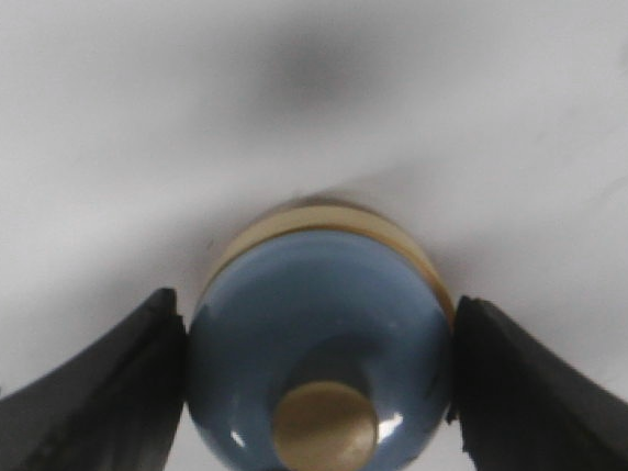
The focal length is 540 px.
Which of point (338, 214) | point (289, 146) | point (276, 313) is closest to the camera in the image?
point (276, 313)

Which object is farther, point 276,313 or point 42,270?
point 42,270

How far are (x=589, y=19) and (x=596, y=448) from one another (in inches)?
4.55

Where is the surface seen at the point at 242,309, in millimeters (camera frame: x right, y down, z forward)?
(-14, 14, 104)

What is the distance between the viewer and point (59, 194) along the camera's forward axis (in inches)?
5.77

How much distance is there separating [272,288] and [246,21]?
0.075 m

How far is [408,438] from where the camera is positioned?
0.104m

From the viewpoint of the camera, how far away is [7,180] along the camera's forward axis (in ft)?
0.477

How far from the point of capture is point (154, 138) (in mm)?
144

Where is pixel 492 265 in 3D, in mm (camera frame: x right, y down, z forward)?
(51, 8, 154)

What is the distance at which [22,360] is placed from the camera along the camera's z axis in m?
0.156

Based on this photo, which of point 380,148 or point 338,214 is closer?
point 338,214

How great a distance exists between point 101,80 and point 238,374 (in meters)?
0.087

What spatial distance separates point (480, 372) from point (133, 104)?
0.350ft

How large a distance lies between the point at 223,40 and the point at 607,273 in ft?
0.411

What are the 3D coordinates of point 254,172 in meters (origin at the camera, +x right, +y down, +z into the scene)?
(-0.016, -0.017, 0.147)

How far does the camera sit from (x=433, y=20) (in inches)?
5.47

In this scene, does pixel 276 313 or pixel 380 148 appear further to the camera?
pixel 380 148

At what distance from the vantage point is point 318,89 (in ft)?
0.467

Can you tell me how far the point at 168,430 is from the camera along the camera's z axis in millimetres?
107

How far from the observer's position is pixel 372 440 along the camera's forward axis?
93 mm

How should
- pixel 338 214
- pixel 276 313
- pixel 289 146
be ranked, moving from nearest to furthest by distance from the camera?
1. pixel 276 313
2. pixel 338 214
3. pixel 289 146
